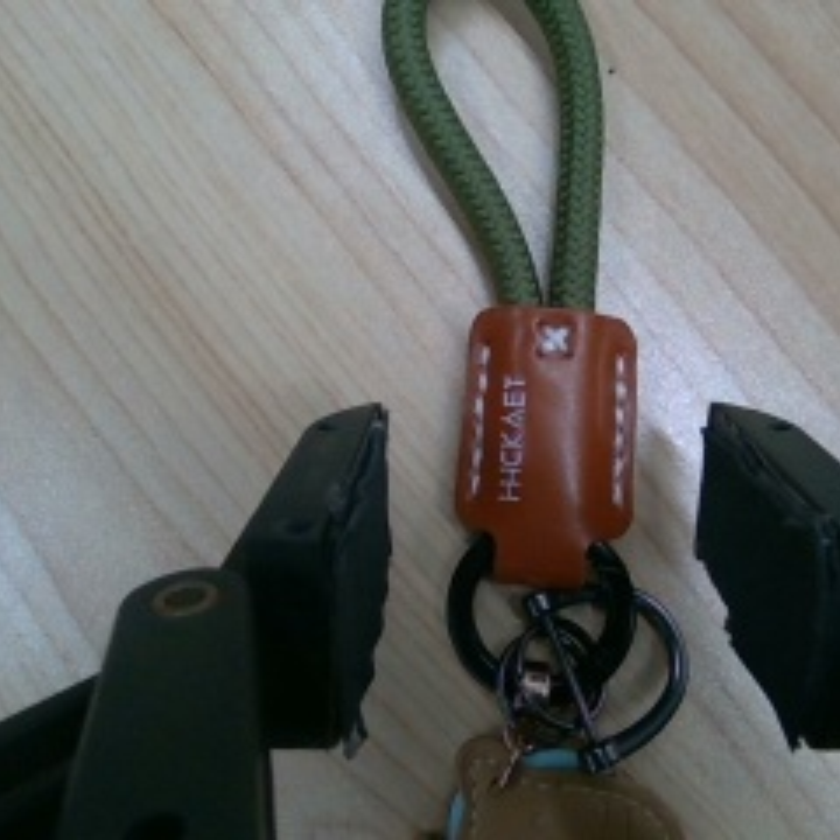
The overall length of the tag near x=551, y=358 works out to 3.9cm.
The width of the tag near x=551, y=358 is 2.4cm.
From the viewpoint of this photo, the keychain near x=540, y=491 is 10.7cm away.
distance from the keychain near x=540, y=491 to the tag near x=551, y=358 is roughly 1.9cm
